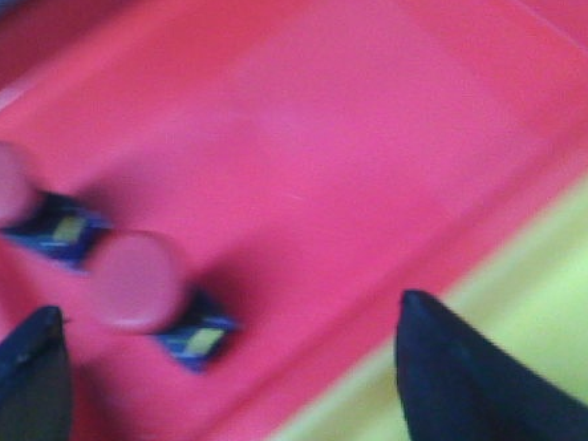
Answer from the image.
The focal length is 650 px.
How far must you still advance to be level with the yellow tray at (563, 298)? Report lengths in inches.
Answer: 5.4 inches
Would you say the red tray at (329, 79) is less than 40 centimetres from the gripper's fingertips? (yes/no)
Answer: yes
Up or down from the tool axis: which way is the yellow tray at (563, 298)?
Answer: down
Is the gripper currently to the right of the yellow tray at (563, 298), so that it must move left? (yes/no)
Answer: no
